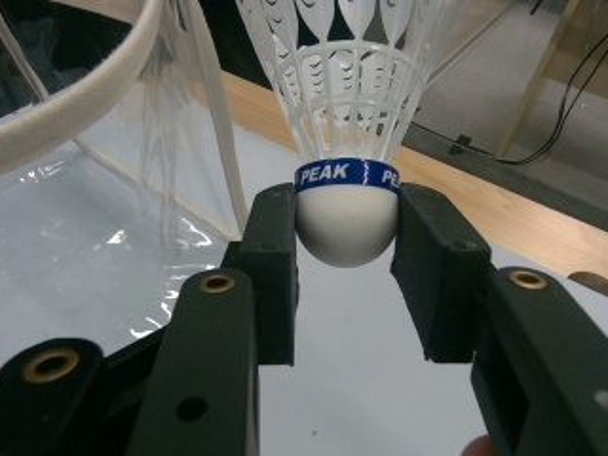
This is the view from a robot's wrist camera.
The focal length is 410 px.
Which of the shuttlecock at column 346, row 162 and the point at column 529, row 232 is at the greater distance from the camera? The point at column 529, row 232 is deeper.
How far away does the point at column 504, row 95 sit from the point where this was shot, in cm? Roughly 185.6 cm from the viewpoint.
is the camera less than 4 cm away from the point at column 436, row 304 No
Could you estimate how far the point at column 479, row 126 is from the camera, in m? Estimated at 1.690 m.
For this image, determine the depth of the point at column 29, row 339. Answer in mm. The camera is 268 mm from the point at column 29, row 339.
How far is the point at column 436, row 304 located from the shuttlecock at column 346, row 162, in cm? Looks like 4.1 cm.
